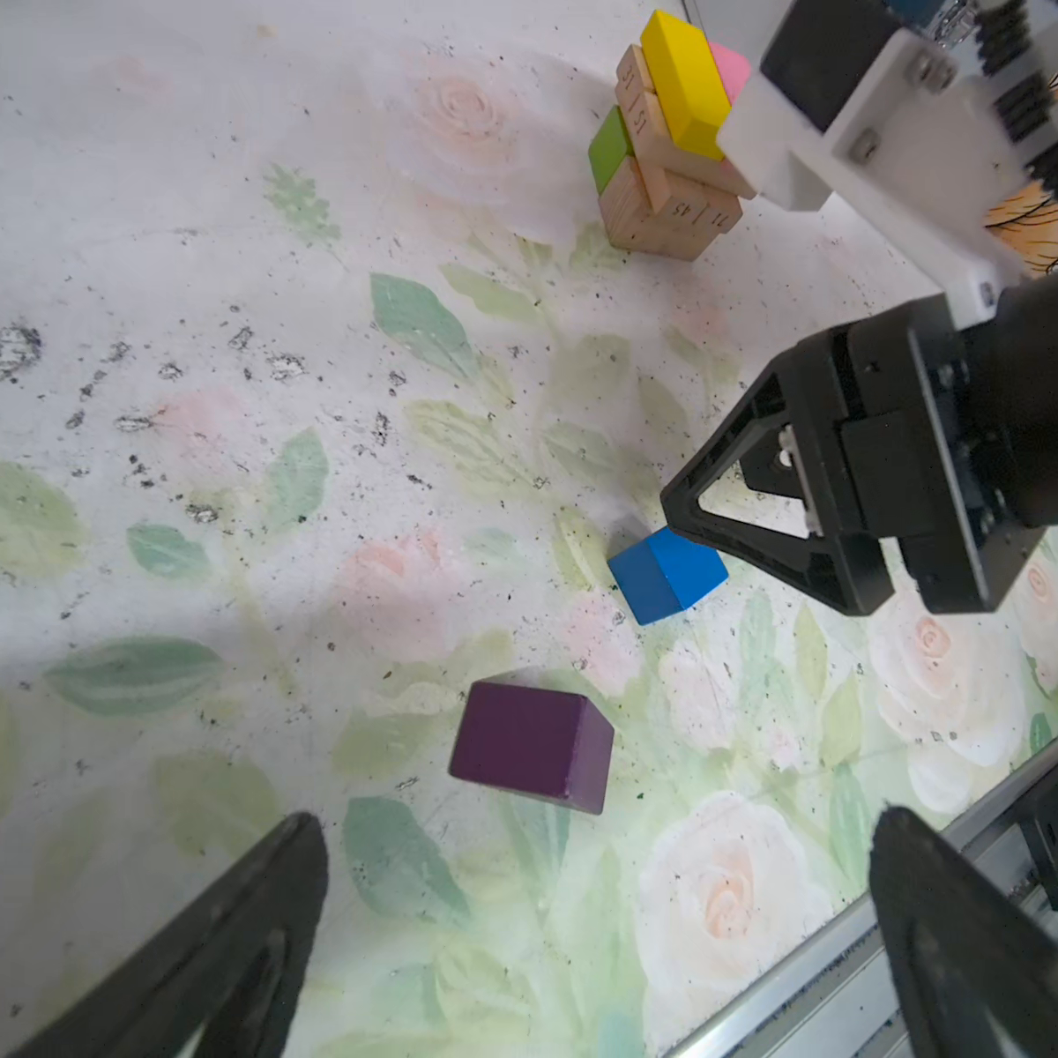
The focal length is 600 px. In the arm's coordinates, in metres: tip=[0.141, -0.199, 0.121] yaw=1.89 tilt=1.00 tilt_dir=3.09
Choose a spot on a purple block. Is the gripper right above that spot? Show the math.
Purple block: at (532, 743)
Spot straight below the gripper: (416, 831)
Offset right in the picture: about 0.029 m
Offset up in the picture: about 0.023 m
Picture right, in the arm's axes = (cos(yaw), sin(yaw)) = (cos(1.89), sin(1.89)) = (-0.314, 0.949)
Picture up, in the arm's axes = (-sin(yaw), cos(yaw)) = (-0.949, -0.314)
Move = offset right * picture right + offset up * picture up = 0.029 * (-0.314, 0.949) + 0.023 * (-0.949, -0.314) = (-0.031, 0.020) m
Target = tip + move = (0.141, -0.199) + (-0.031, 0.020) = (0.110, -0.179) m
Distance to move = sqrt((-0.031)^2 + 0.020^2) = 0.037 m
Lined up (within 0.02 m)? 0.037 >= 0.02, so no
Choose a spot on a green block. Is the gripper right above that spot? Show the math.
Green block: at (609, 145)
Spot straight below the gripper: (416, 831)
Offset right in the picture: about 0.056 m
Offset up in the picture: about 0.302 m
Picture right, in the arm's axes = (cos(yaw), sin(yaw)) = (cos(1.89), sin(1.89)) = (-0.314, 0.949)
Picture up, in the arm's axes = (-sin(yaw), cos(yaw)) = (-0.949, -0.314)
Move = offset right * picture right + offset up * picture up = 0.056 * (-0.314, 0.949) + 0.302 * (-0.949, -0.314) = (-0.304, -0.042) m
Target = tip + move = (0.141, -0.199) + (-0.304, -0.042) = (-0.163, -0.241) m
Distance to move = sqrt((-0.304)^2 + (-0.042)^2) = 0.307 m
Lined up (within 0.02 m)? 0.307 >= 0.02, so no
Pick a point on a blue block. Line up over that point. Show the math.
Blue block: at (667, 570)
Spot straight below the gripper: (416, 831)
Offset right in the picture: about 0.077 m
Offset up in the picture: about 0.082 m
Picture right, in the arm's axes = (cos(yaw), sin(yaw)) = (cos(1.89), sin(1.89)) = (-0.314, 0.949)
Picture up, in the arm's axes = (-sin(yaw), cos(yaw)) = (-0.949, -0.314)
Move = offset right * picture right + offset up * picture up = 0.077 * (-0.314, 0.949) + 0.082 * (-0.949, -0.314) = (-0.102, 0.047) m
Target = tip + move = (0.141, -0.199) + (-0.102, 0.047) = (0.039, -0.152) m
Distance to move = sqrt((-0.102)^2 + 0.047^2) = 0.112 m
Lined up before the move (within 0.02 m)? 0.112 >= 0.02, so no
